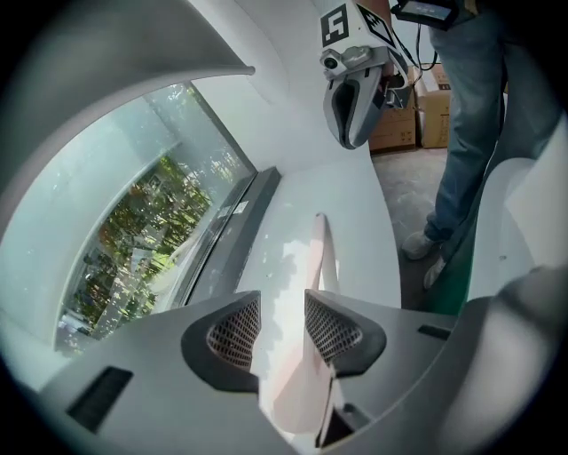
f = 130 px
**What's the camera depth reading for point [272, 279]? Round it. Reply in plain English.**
The distance between the lens and point [272, 279] is 10 inches.

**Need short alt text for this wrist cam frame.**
Gripper over a white sill beside a window

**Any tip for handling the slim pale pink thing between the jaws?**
Close the jaws gently on it

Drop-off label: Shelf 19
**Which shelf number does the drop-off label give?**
The label says shelf 19.

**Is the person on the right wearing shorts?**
No, long pants

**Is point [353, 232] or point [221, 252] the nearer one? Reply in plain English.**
Looking at point [353, 232] and point [221, 252], what sits nearer the lens is point [353, 232].

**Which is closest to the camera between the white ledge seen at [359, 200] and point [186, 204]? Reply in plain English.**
Measured from the camera, the closer of the white ledge seen at [359, 200] and point [186, 204] is the white ledge seen at [359, 200].

